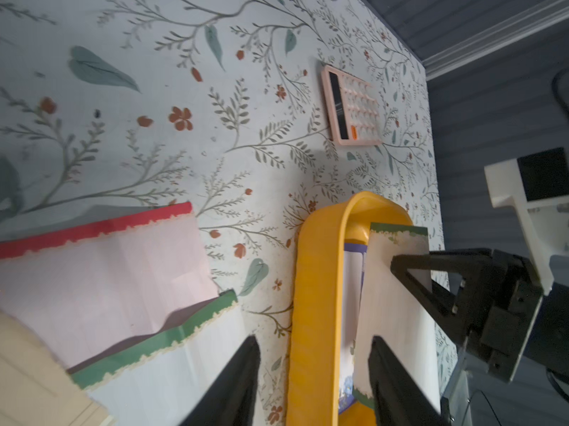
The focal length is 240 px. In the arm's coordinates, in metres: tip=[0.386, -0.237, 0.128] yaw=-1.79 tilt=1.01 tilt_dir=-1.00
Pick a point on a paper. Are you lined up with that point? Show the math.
Paper: at (93, 282)
Going straight down, the gripper lands at: (199, 311)
Offset right in the image: about -0.057 m
Offset up in the image: about 0.021 m
Image right, in the arm's axes = (cos(yaw), sin(yaw)) = (cos(-1.79), sin(-1.79)) = (-0.217, -0.976)
Image up, in the arm's axes = (-sin(yaw), cos(yaw)) = (0.976, -0.217)
Move = offset right * image right + offset up * image up = -0.057 * (-0.217, -0.976) + 0.021 * (0.976, -0.217) = (0.033, 0.051) m
Goal = tip + move = (0.386, -0.237) + (0.033, 0.051) = (0.419, -0.186) m
Length of the move = sqrt(0.033^2 + 0.051^2) = 0.061 m
Lined up (within 0.02 m)? 0.061 >= 0.02, so no
